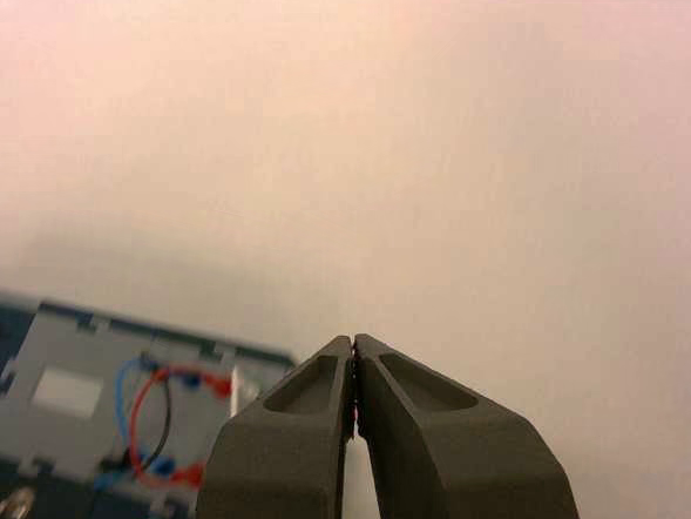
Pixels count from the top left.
Question: distance from camera to the spot at pixel (577, 366)?
Answer: The camera is 393 mm from the spot at pixel (577, 366).

Question: distance from camera to the spot at pixel (45, 41)?
Answer: The camera is 602 mm from the spot at pixel (45, 41).

Question: distance from camera to the spot at pixel (261, 376)?
Answer: The camera is 325 mm from the spot at pixel (261, 376).

Question: distance from camera to the spot at pixel (361, 491)?
Answer: The camera is 369 mm from the spot at pixel (361, 491).

Question: distance from camera to the spot at pixel (473, 474)?
Answer: The camera is 71 mm from the spot at pixel (473, 474).

Question: distance from camera to the spot at pixel (489, 447)?
Answer: The camera is 75 mm from the spot at pixel (489, 447).

Question: How far off is the spot at pixel (117, 363) from whoever took this picture?
Answer: Estimated at 337 mm.

